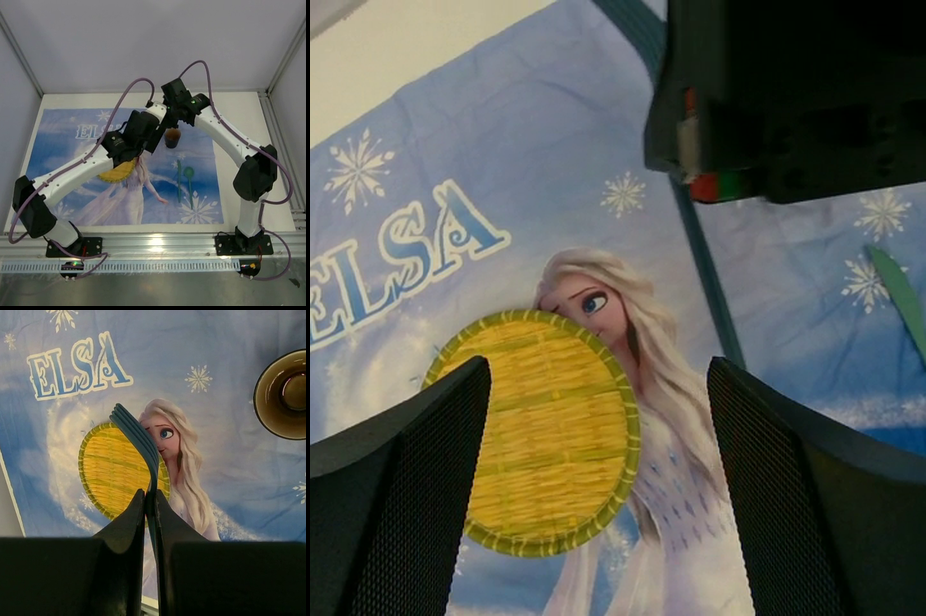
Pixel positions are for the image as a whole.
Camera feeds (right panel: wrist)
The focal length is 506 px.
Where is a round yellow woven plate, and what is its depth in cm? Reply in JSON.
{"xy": [546, 436], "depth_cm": 37.5}
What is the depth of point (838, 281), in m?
0.328
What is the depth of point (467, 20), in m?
0.428
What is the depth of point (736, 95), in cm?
7.2
